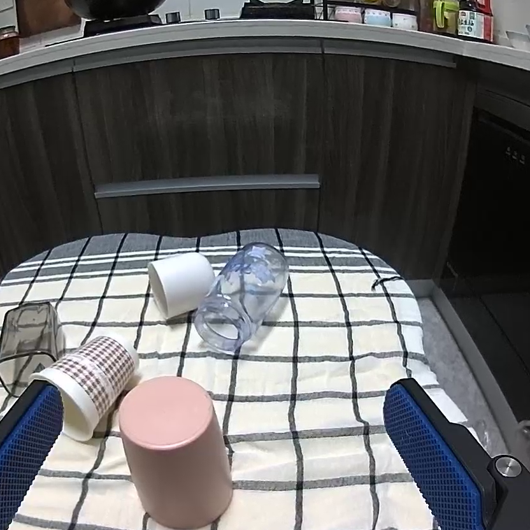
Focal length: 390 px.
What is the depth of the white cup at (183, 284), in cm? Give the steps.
Actual span ≈ 6.9 cm
Edges: (174, 253), (191, 312)
Span in pixels = sqrt((191 - 174)^2 + (312 - 253)^2) = 61 px
Distance = focal length * actual span / span in pixels = 390 * 6.9 / 61 = 44.1 cm
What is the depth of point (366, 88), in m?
0.82
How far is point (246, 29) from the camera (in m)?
0.74
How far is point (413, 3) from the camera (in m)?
0.94
